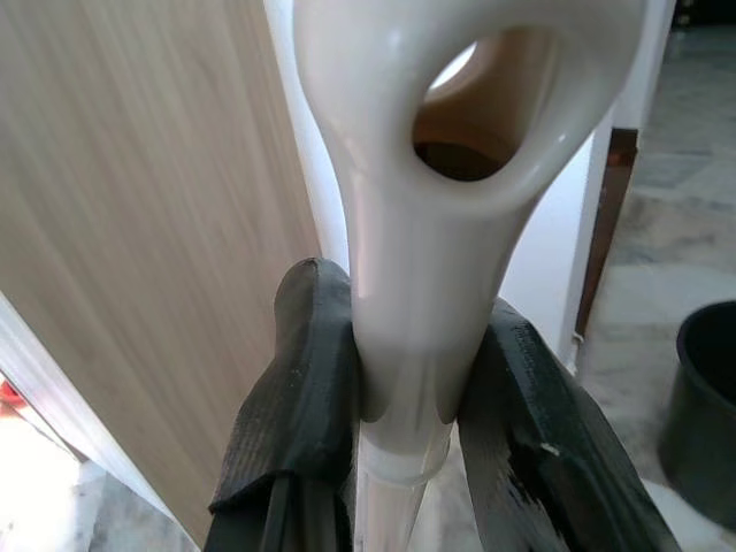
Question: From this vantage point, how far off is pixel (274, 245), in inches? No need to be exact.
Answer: 32 in, roughly.

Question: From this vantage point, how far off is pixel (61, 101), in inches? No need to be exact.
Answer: 19 in, roughly.

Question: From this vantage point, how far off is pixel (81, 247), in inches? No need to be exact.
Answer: 21 in, roughly.

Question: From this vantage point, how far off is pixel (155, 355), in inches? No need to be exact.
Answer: 25 in, roughly.

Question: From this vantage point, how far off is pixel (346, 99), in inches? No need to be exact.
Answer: 3 in, roughly.

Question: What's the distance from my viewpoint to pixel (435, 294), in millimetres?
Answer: Depth: 62 mm.

